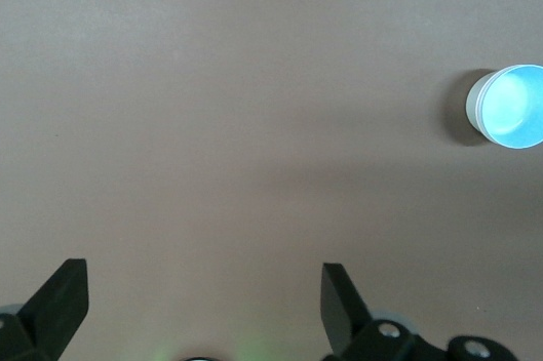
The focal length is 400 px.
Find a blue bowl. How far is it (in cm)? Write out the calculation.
Pixel: (516, 107)
Endpoints: (510, 67), (510, 148)
Apparent span = 148 − 67 = 81 px
True span ≈ 11.7 cm
Distance = focal length × true span ÷ apparent span = 400 × 11.7 ÷ 81 = 57.8 cm
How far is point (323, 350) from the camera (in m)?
0.686
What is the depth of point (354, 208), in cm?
63.9
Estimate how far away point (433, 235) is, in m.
0.645
